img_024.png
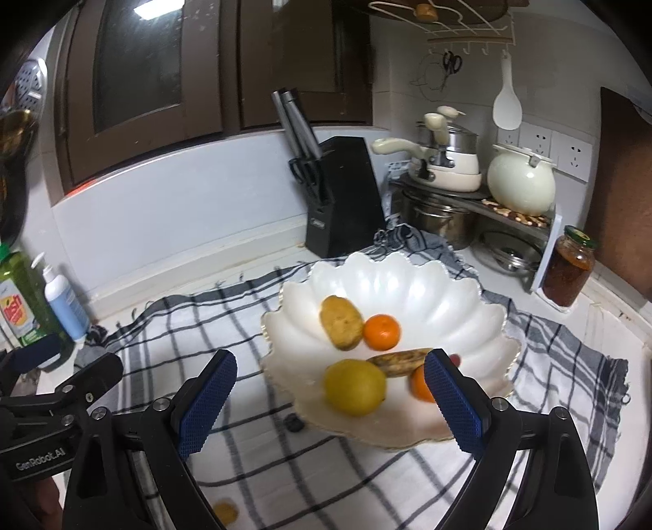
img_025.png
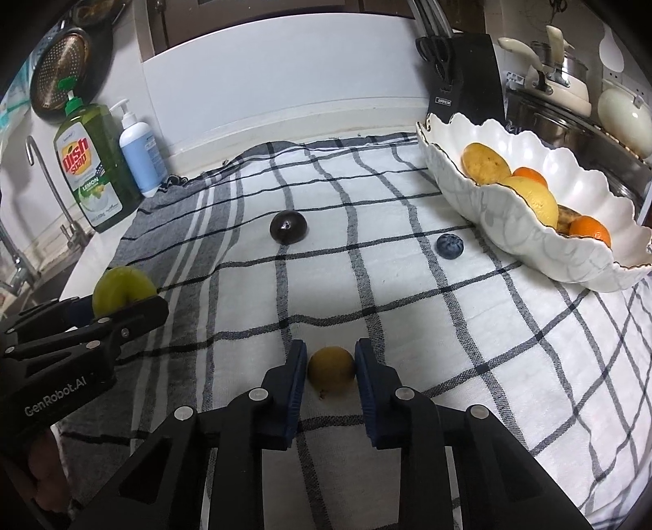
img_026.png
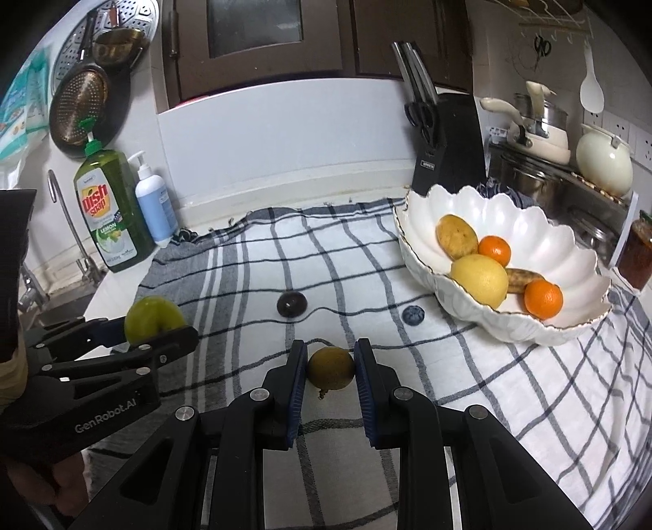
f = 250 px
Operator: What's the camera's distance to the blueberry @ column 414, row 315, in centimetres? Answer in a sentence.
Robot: The blueberry @ column 414, row 315 is at a depth of 22.4 centimetres.
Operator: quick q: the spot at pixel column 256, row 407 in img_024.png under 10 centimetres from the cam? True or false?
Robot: false
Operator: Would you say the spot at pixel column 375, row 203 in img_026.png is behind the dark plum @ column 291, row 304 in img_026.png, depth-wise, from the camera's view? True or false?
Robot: true
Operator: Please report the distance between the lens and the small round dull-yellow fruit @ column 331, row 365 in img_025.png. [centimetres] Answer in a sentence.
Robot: Along the camera's viewing axis, the small round dull-yellow fruit @ column 331, row 365 in img_025.png is 11.1 centimetres out.
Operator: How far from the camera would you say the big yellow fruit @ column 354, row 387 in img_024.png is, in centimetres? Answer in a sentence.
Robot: The distance between the lens and the big yellow fruit @ column 354, row 387 in img_024.png is 20.7 centimetres.
